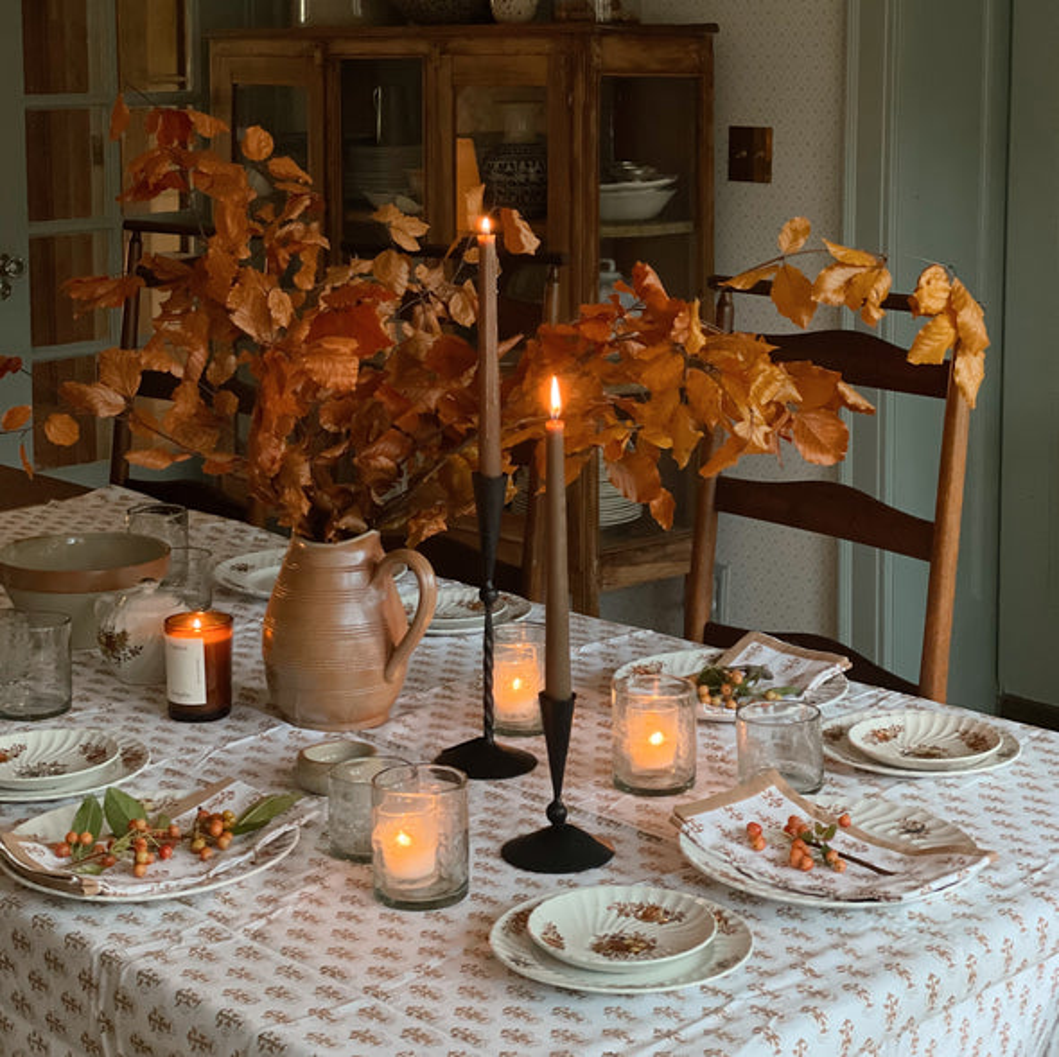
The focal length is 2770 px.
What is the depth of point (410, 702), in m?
2.78
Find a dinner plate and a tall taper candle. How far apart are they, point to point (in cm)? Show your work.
Dinner plate: at (855, 876), depth: about 228.2 cm
Tall taper candle: at (555, 564), depth: about 224.2 cm
Difference in the image plane: about 35.7 cm
Depth difference = 228.2 - 224.2 = 4.0 cm
Straight-line distance = sqrt(difference in the image plane^2 + depth difference^2) = sqrt(35.7^2 + 4.0^2) = 35.9 cm
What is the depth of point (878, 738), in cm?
263.0
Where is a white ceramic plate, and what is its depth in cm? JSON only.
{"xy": [866, 822], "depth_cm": 240.2}
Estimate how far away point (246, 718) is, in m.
2.73
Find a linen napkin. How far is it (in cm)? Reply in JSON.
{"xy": [853, 844], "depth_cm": 233.9}
